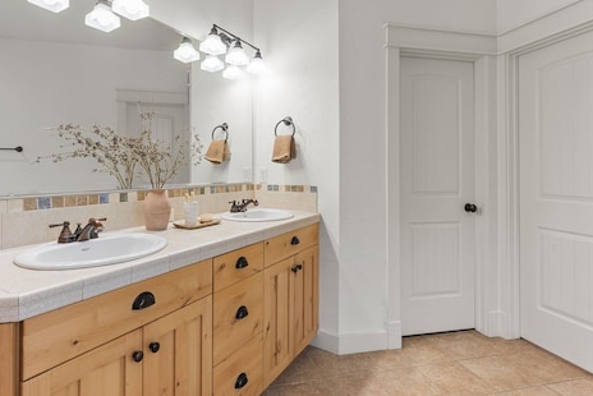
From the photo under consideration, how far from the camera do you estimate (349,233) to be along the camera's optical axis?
7.67ft

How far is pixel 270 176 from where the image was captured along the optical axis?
99.1 inches

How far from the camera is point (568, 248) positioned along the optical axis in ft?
7.75

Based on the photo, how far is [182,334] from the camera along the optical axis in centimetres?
123

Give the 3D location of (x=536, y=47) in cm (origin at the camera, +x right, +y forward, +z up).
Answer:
(153, 240, 98)

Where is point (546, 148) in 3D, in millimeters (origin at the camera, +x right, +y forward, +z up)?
(1568, 2424, 327)

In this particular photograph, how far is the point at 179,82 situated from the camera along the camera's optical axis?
1949 mm

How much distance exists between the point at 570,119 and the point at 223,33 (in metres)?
2.18

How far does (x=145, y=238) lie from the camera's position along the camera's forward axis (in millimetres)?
1391

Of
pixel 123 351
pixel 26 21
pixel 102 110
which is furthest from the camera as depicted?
pixel 102 110

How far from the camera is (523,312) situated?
8.75 ft

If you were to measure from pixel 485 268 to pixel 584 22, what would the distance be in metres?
1.61

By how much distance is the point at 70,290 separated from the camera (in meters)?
0.85

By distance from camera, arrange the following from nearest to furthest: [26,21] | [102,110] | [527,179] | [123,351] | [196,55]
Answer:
[123,351] → [26,21] → [102,110] → [196,55] → [527,179]

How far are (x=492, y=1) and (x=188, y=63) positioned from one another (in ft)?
7.08

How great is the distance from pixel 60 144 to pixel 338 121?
60.7 inches

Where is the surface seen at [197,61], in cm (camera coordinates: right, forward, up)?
(-61, 208, 84)

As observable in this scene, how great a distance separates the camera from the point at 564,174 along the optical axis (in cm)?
234

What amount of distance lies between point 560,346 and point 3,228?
3.03m

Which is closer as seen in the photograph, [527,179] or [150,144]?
[150,144]

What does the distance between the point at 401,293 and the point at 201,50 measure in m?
2.09

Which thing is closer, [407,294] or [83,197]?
[83,197]

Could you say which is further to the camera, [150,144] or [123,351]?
[150,144]
